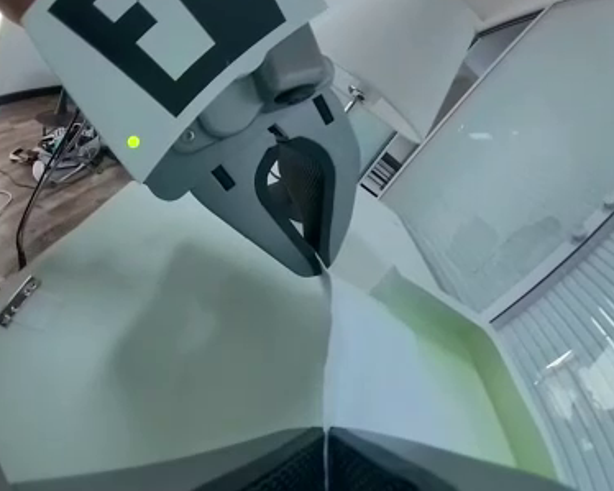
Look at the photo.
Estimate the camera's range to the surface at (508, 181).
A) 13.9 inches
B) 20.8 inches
B) 20.8 inches
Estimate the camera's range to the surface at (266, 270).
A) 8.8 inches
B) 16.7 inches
A) 8.8 inches
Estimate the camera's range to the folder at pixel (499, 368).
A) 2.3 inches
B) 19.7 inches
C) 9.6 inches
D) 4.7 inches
C) 9.6 inches
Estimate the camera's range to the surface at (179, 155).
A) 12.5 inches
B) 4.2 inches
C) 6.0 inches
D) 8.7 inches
B) 4.2 inches
